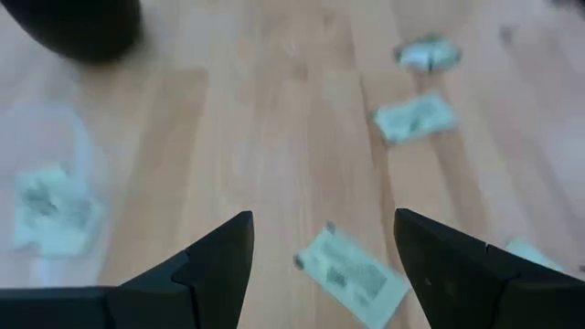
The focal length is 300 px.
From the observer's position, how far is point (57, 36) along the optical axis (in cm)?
25.4

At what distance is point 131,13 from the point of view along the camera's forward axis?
0.911 feet

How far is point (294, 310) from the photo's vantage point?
6.74 inches

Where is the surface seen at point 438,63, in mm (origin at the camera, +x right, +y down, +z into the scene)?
(131, -95, 269)

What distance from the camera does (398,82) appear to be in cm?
26.0

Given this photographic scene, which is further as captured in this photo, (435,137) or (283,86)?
(283,86)

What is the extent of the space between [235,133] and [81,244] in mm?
132

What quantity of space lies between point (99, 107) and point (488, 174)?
327 mm

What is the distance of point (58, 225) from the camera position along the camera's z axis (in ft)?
0.677

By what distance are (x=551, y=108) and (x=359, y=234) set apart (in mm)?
192

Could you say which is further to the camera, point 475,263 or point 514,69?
point 514,69

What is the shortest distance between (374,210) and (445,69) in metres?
0.157

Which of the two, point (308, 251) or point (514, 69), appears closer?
point (308, 251)

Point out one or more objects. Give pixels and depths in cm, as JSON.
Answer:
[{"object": "sachet", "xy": [352, 275], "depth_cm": 17.9}]

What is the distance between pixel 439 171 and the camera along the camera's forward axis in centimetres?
21.2

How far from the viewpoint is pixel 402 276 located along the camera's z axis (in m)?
0.177

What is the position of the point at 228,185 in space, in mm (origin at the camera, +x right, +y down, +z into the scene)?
(-48, 14, 217)

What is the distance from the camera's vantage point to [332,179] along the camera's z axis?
21.4 centimetres
